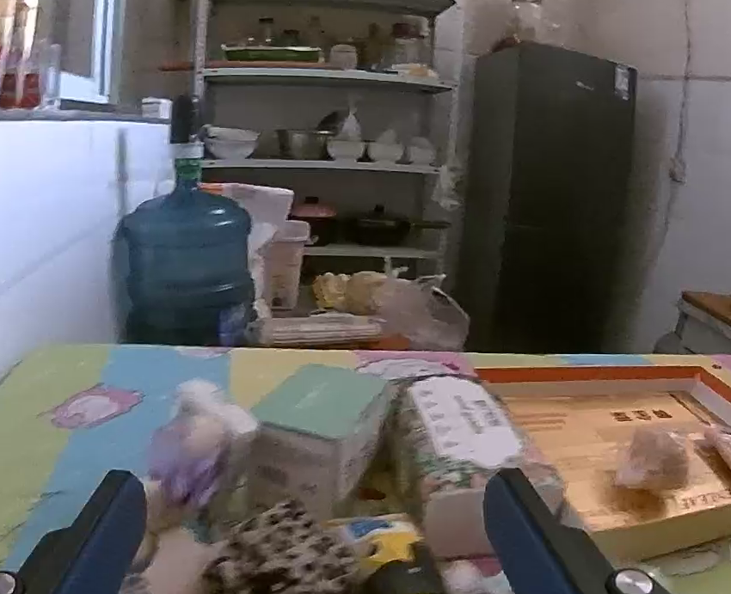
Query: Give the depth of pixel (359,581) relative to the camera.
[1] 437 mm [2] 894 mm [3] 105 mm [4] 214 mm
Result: 4
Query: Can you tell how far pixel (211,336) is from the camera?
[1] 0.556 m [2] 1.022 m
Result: 2
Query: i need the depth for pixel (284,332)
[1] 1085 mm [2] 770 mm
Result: 1
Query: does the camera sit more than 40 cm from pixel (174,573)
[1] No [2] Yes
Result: 1
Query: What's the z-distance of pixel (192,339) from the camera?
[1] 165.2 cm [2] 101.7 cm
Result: 2
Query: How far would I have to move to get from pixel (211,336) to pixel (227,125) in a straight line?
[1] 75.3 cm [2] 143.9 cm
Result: 2
